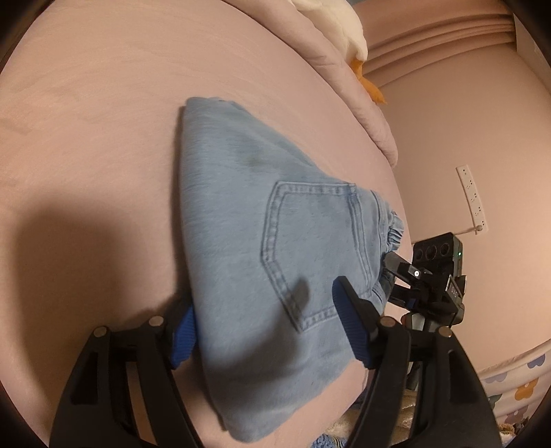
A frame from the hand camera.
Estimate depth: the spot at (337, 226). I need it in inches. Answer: 5.8 in
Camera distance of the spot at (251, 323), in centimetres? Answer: 9.6 cm
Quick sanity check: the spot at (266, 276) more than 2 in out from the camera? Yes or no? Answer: Yes
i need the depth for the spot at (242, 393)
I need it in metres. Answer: 0.082 m
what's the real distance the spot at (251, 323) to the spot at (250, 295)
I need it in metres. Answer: 0.014 m
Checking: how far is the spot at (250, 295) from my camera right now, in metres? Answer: 0.100 m
